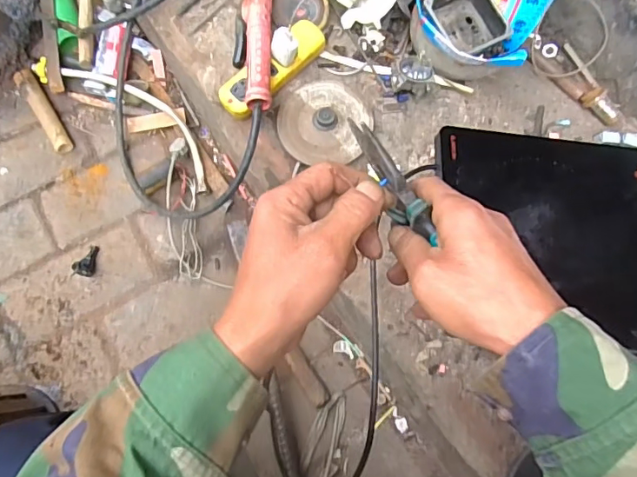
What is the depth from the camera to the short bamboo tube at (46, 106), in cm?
91.6
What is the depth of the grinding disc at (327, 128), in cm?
76.1
